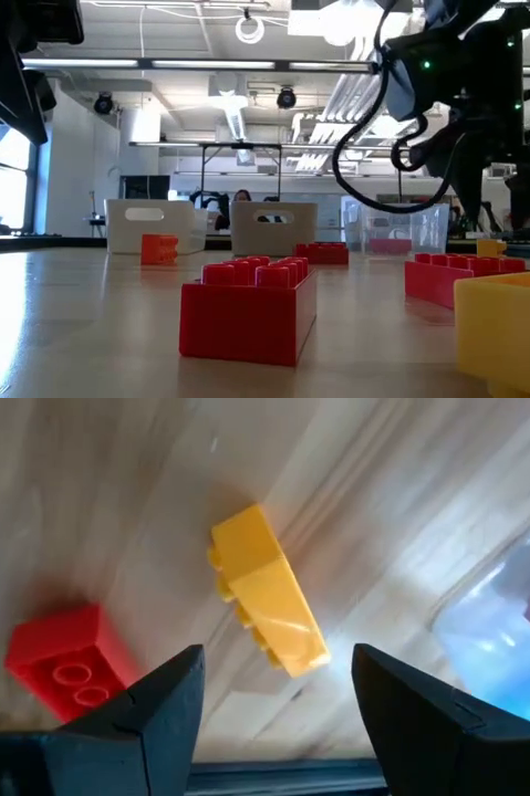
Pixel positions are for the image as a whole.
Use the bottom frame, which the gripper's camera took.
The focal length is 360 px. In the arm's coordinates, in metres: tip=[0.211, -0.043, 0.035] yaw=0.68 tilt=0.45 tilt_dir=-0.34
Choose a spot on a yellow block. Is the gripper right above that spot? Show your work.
Yellow block: pixel (270, 602)
Where the gripper would land: (265, 614)
Gap right in the picture ≈ 0.002 m
Gap up in the picture ≈ 0.005 m
Picture right, in the arm's axes = (cos(yaw), sin(yaw)) = (cos(0.68), sin(0.68)) = (0.778, 0.629)
Picture up, in the arm's axes = (-sin(yaw), cos(yaw)) = (-0.629, 0.778)
Move = gap right × picture right + gap up × picture up = 0.002 × (0.778, 0.629) + 0.005 × (-0.629, 0.778) = (-0.002, 0.005) m
Goal = tip + move = (0.211, -0.043) + (-0.002, 0.005) = (0.209, -0.038) m
Length of the move = √((-0.002)² + 0.005²) = 0.005 m
Lined up (within 0.02 m)? 0.005 < 0.02, so yes
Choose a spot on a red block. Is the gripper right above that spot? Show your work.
Red block: pixel (65, 665)
Where the gripper would land: (265, 614)
Gap right in the picture ≈ -0.072 m
Gap up in the picture ≈ -0.015 m
Picture right, in the arm's axes = (cos(yaw), sin(yaw)) = (cos(0.68), sin(0.68)) = (0.778, 0.629)
Picture up, in the arm's axes = (-sin(yaw), cos(yaw)) = (-0.629, 0.778)
Move = gap right × picture right + gap up × picture up = -0.072 × (0.778, 0.629) + (-0.015) × (-0.629, 0.778) = (-0.047, -0.057) m
Goal = tip + move = (0.211, -0.043) + (-0.047, -0.057) = (0.164, -0.100) m
Length of the move = √((-0.047)² + (-0.057)²) = 0.074 m
Lined up (within 0.02 m)? 0.074 ≥ 0.02, so no
